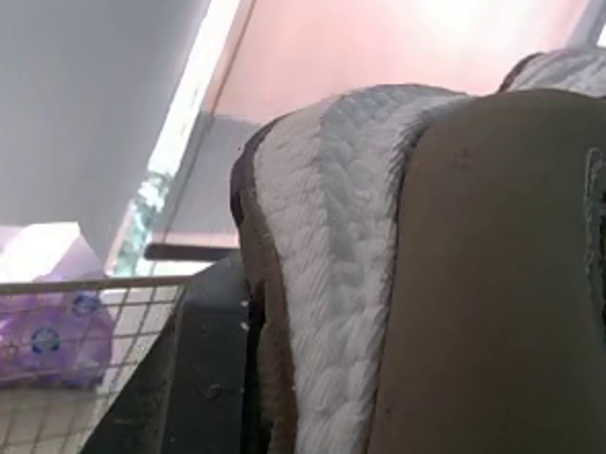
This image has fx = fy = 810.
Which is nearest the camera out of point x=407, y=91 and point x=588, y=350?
Point x=588, y=350.
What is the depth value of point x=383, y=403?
2.5 inches.
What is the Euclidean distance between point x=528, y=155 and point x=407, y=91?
1.0 inches.
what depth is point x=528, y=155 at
3.0 inches.
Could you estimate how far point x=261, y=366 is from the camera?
2.7 inches.
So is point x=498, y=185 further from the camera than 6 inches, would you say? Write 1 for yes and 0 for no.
0
